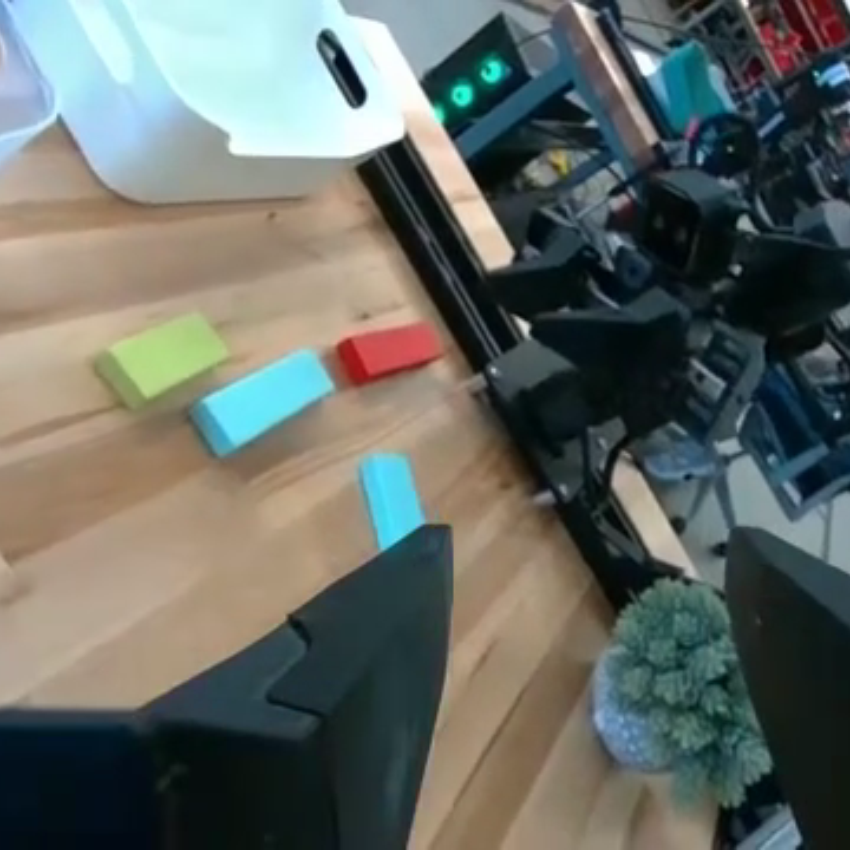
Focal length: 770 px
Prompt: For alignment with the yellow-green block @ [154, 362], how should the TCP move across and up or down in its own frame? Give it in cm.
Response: Move the gripper 19cm left and 4cm down.

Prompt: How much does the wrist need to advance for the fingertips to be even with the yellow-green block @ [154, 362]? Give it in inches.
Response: 10in forward.

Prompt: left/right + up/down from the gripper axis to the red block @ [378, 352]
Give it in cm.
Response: Shift 11cm left and 7cm down.

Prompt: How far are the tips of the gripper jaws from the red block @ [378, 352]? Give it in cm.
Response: The red block @ [378, 352] is 41cm away.

